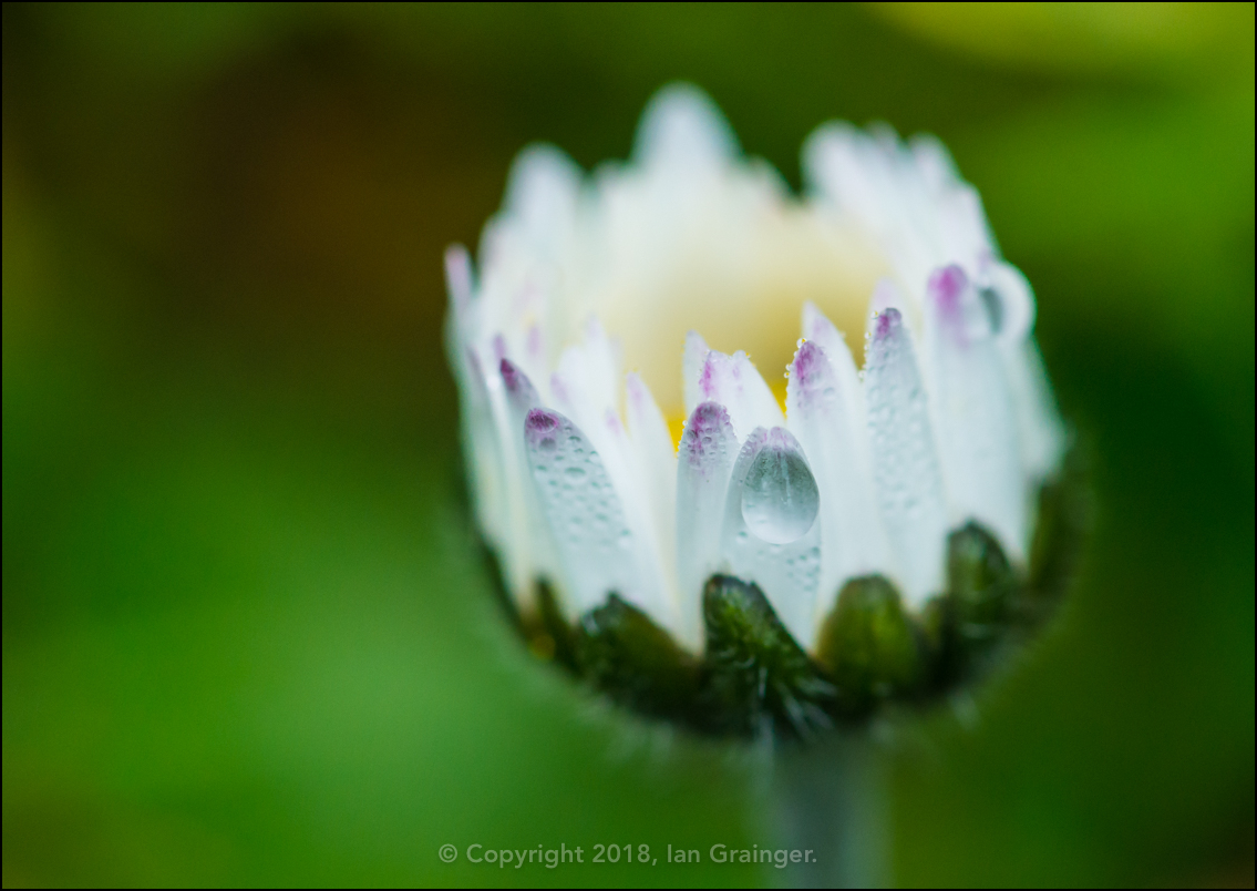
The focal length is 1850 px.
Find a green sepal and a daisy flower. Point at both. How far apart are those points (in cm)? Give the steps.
Green sepal: at (758, 667), depth ≈ 3.0 cm
Daisy flower: at (753, 423), depth ≈ 2.9 cm
Difference across the image ≈ 0.4 cm
Depth difference = 3.0 - 2.9 = 0.1 cm
Total distance = sqrt(difference across the image^2 + depth difference^2) = sqrt(0.4^2 + 0.1^2) = 0.4 cm
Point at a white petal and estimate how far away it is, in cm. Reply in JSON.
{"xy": [904, 460], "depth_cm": 3.0}
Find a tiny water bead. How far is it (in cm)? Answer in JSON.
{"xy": [780, 492], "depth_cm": 2.8}
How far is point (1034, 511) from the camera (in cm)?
3.2
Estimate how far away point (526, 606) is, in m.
0.032
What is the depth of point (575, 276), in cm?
3.7
